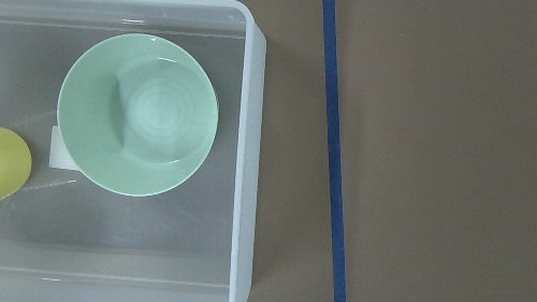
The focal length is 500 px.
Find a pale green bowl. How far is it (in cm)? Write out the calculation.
Location: (139, 108)
Edges: (88, 50), (186, 177)
Apparent size = √((186 - 88)² + (177 - 50)²) = 160 px
Physical size ≈ 11.8 cm
Depth = focal length × physical size / apparent size = 500 × 11.8 / 160 = 36.9 cm
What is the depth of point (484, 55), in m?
0.402
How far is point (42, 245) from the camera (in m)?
0.413
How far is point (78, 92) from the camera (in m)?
0.380
